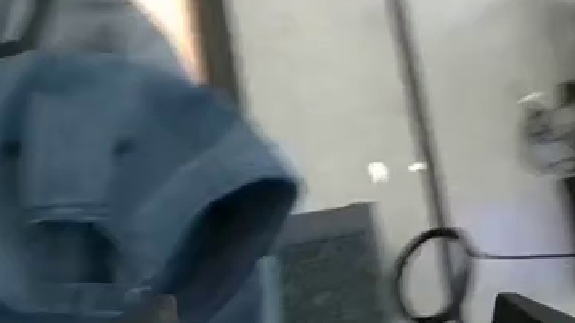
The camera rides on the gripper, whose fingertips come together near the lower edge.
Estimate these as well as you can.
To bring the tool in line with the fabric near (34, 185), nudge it left.
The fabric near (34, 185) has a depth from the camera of 24.3 centimetres.
